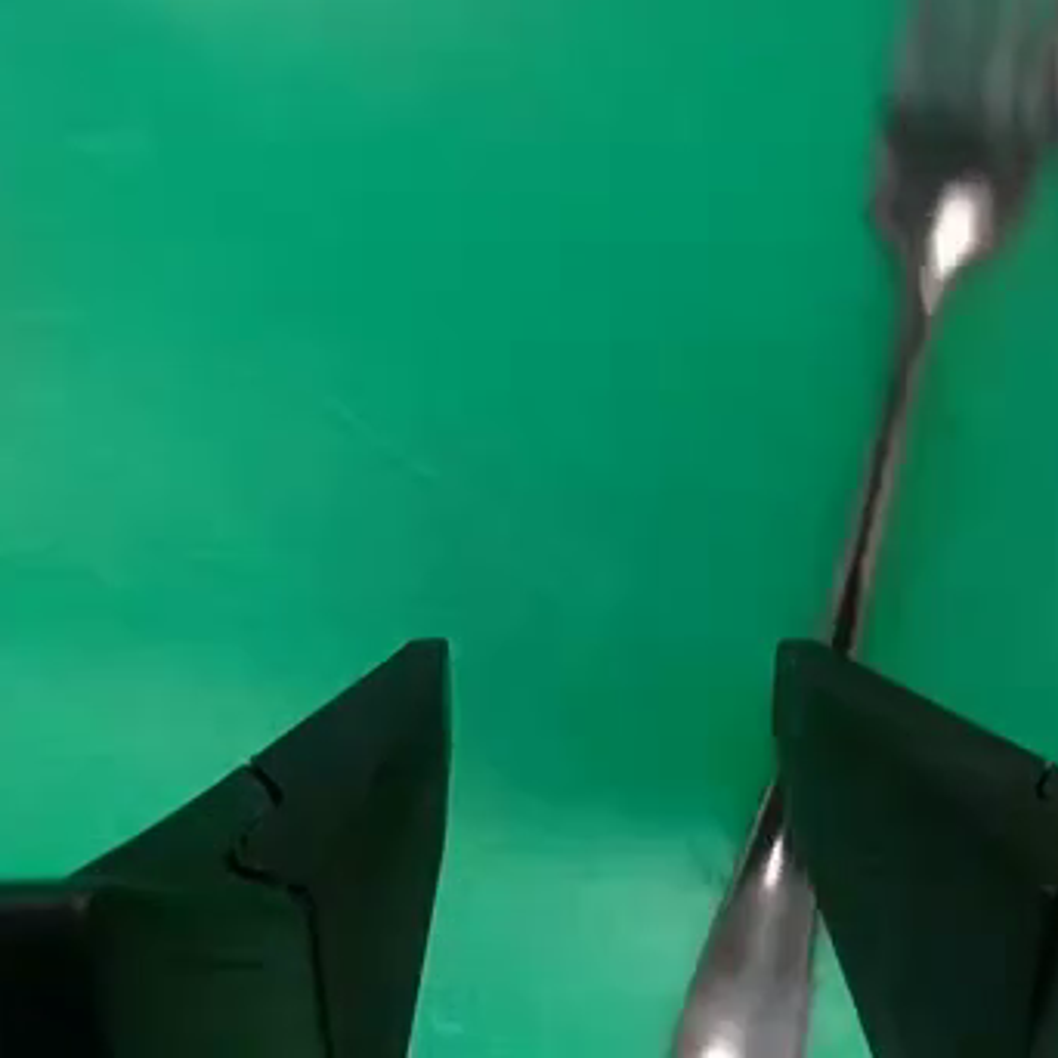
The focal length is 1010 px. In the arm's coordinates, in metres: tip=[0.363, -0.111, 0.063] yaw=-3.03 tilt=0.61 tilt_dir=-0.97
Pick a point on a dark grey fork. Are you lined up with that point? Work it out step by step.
Dark grey fork: pixel (855, 533)
Where the gripper would land if lowered vertically: (695, 687)
Offset right in the image: about 0.026 m
Offset up in the image: about 0.024 m
Image right, in the arm's axes = (cos(yaw), sin(yaw)) = (cos(-3.03), sin(-3.03)) = (-0.994, -0.111)
Image up, in the arm's axes = (-sin(yaw), cos(yaw)) = (0.111, -0.994)
Move = offset right * image right + offset up * image up = 0.026 * (-0.994, -0.111) + 0.024 * (0.111, -0.994) = (-0.023, -0.027) m
Goal = tip + move = (0.363, -0.111) + (-0.023, -0.027) = (0.340, -0.138) m
Length of the move = sqrt((-0.023)^2 + (-0.027)^2) = 0.035 m
Lined up (within 0.02 m)? 0.035 >= 0.02, so no
